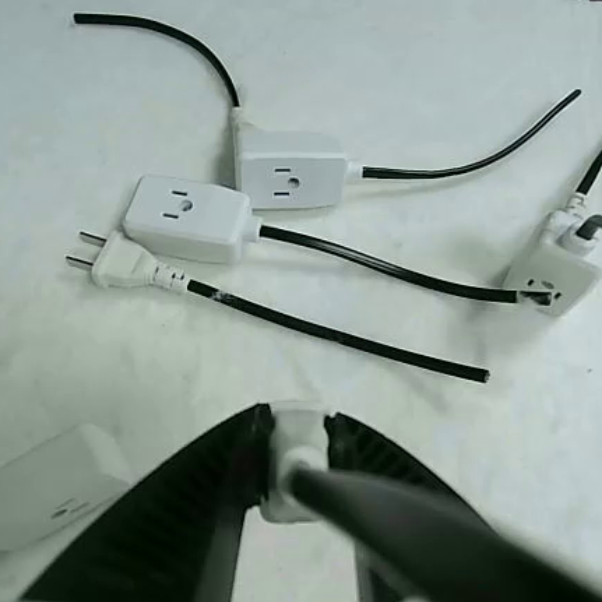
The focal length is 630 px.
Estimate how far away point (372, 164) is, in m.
0.312
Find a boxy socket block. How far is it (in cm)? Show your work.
Location: (189, 215)
Endpoints: (128, 210), (258, 231)
Span in the image = sqrt((258 - 128)^2 + (231 - 210)^2) = 132 px
Actual span: about 5.5 cm
Depth = focal length * actual span / span in the image = 630 * 5.5 / 132 = 26.2 cm
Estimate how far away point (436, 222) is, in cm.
29.8
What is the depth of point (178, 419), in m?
0.249
